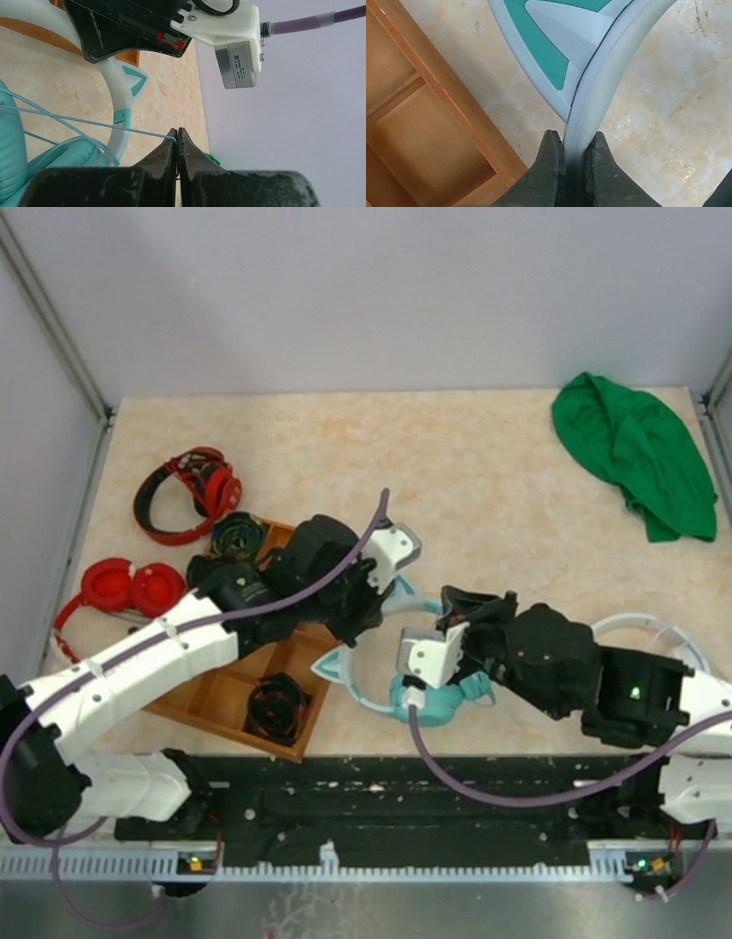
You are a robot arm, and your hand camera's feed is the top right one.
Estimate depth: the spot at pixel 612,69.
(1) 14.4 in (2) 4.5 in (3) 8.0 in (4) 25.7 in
(2) 4.5 in
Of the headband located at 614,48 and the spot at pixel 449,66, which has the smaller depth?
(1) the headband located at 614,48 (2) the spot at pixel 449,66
(1) the headband located at 614,48
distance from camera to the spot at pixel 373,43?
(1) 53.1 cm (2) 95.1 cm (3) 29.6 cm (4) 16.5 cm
(3) 29.6 cm
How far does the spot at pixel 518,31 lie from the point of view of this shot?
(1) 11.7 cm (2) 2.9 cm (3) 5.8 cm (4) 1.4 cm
(1) 11.7 cm
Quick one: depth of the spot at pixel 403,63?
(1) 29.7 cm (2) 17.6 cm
(1) 29.7 cm
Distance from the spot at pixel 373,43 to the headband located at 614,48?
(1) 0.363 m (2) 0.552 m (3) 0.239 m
(3) 0.239 m
